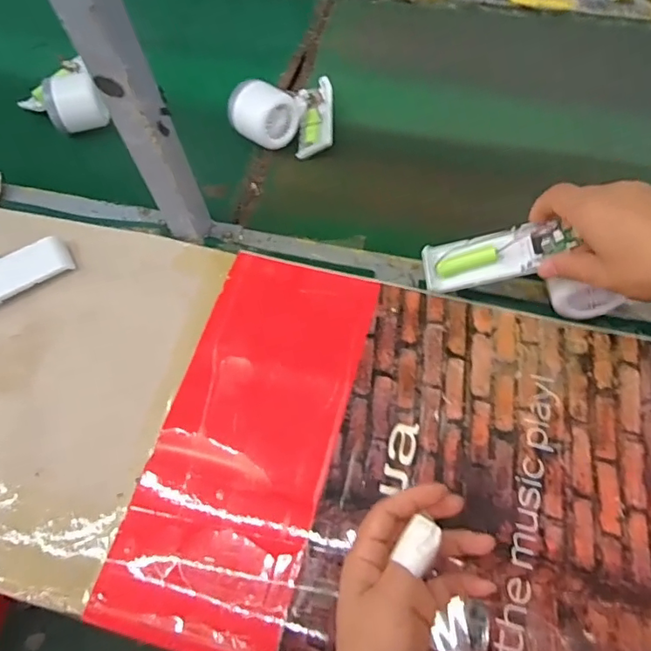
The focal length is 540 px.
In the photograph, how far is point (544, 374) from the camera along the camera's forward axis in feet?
1.477

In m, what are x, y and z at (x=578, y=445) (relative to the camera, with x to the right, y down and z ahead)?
(0.199, 0.094, 0.424)

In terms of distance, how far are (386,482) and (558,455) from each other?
0.137 m

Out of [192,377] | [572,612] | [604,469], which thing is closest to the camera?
[572,612]

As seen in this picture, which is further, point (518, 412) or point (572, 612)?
point (518, 412)

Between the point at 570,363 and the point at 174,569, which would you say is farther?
the point at 570,363

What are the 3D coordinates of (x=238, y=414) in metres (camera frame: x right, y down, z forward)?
(-0.072, 0.074, 0.448)

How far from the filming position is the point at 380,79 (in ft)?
2.189

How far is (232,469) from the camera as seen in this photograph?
423 mm

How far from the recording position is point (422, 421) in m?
0.438

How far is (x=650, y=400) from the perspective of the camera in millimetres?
436

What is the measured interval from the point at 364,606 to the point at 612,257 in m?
0.270

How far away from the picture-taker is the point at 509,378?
1.476ft

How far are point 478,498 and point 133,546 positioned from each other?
263mm

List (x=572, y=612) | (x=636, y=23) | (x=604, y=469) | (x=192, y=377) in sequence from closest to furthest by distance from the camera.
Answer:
(x=572, y=612), (x=604, y=469), (x=192, y=377), (x=636, y=23)

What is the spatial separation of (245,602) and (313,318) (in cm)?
23.0

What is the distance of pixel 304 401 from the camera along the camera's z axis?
1.478 feet

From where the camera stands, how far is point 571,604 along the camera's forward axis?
14.82 inches

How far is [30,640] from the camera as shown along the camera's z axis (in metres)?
1.038

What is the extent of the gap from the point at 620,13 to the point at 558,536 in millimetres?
627

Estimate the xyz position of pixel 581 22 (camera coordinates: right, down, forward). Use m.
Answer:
(0.313, -0.371, 0.660)

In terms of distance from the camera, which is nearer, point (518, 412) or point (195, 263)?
point (518, 412)

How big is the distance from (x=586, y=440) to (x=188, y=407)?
0.323 m
